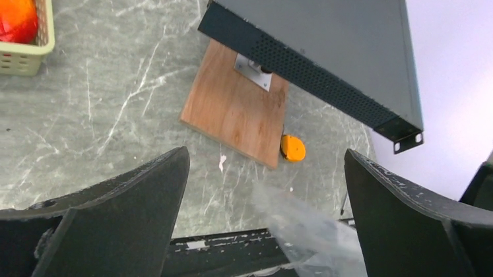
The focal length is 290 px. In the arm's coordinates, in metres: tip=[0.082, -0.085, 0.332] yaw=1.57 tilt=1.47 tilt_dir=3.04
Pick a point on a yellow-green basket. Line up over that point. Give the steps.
Yellow-green basket: at (20, 56)
Where the gripper would land: (96, 231)
Error right in the image ≈ -0.142 m
Error up in the image ≈ 0.162 m
Image right, in the arm's axes = (cos(yaw), sin(yaw)) = (cos(1.57), sin(1.57)) = (0.001, 1.000)
Image up, in the arm's axes = (-sin(yaw), cos(yaw)) = (-1.000, 0.001)
Move = error right · image right + error up · image up = -0.142 · (0.001, 1.000) + 0.162 · (-1.000, 0.001) = (-0.162, -0.142) m
Goal = tip + move = (0.082, -0.085) + (-0.162, -0.142) = (-0.080, -0.227) m
Length of the move = √((-0.162)² + (-0.142)²) = 0.215 m
Lined up to begin with (within 0.02 m)? 0.215 ≥ 0.02, so no
